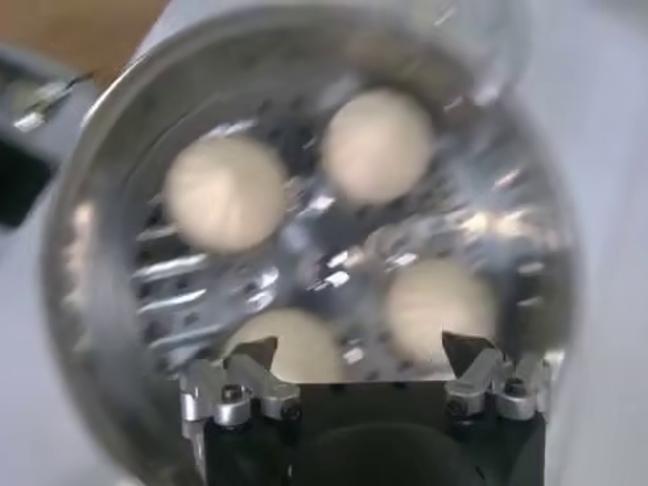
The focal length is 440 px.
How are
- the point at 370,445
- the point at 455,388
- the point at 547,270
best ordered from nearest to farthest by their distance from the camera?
the point at 370,445, the point at 455,388, the point at 547,270

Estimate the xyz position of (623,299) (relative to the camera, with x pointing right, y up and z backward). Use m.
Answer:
(0.373, -0.070, -0.515)

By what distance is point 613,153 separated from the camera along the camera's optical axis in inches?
22.15

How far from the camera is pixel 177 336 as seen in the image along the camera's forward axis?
0.285 meters

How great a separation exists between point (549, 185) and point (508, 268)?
2.52 inches

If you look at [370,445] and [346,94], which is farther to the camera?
[346,94]

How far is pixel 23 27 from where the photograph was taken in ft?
4.076

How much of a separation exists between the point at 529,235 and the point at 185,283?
0.235 metres

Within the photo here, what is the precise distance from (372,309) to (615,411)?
1.228 feet

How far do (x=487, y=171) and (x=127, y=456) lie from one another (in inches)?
11.08

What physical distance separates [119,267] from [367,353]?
17.1 centimetres

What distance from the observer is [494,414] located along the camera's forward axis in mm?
145

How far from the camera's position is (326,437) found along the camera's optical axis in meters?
0.131

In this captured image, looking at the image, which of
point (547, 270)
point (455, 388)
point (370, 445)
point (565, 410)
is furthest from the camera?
point (565, 410)

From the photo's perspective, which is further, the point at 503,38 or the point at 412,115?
the point at 503,38

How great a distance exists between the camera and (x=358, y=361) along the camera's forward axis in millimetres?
297

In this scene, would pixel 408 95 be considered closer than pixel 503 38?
Yes

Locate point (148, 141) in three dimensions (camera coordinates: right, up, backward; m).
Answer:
(-0.113, 0.065, -0.288)

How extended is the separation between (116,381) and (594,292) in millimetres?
522

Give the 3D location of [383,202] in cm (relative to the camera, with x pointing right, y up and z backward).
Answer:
(4.4, 2.9, -31.7)

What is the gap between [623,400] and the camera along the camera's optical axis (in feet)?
1.572

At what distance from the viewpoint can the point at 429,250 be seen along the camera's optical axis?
0.326 metres

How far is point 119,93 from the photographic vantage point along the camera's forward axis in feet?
0.790
